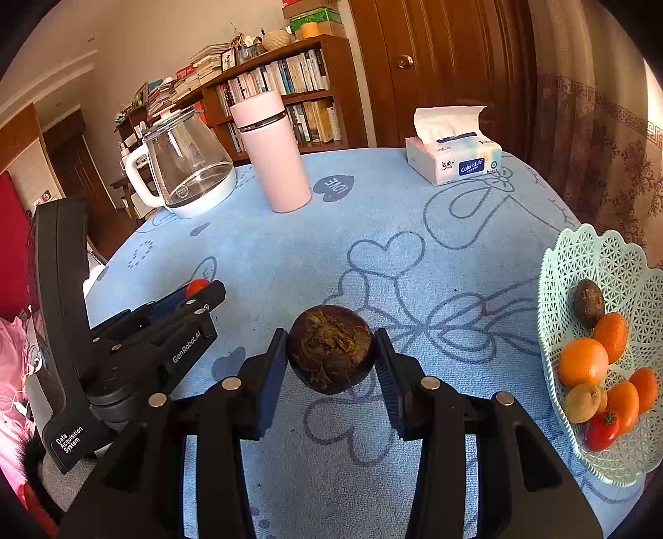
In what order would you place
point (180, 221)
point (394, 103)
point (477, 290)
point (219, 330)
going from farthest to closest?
point (394, 103) → point (180, 221) → point (219, 330) → point (477, 290)

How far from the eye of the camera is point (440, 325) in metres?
0.18

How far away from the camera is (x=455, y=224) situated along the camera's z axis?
0.24 m

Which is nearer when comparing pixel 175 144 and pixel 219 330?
pixel 219 330

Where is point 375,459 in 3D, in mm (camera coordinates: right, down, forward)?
(28, 114, 123)

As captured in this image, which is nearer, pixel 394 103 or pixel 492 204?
pixel 492 204

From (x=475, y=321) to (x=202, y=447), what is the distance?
191 millimetres

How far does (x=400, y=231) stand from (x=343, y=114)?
3.059 ft

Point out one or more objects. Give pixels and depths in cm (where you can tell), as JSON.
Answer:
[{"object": "pale green lattice fruit basket", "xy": [588, 257]}, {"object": "dark brown wrinkled round fruit", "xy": [330, 348], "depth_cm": 10.4}]

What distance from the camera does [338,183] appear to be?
1.194 feet

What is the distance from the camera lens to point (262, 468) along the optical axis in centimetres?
12.8

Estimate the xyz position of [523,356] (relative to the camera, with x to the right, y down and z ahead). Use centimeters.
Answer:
(14.3, 6.2, 14.0)

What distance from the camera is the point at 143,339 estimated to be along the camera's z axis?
104 mm

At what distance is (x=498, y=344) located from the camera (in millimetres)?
153

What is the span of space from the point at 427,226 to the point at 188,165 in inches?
15.11

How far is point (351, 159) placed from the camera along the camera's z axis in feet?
1.35

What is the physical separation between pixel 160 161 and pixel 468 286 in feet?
1.60

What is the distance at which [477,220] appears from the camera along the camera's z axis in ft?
0.79
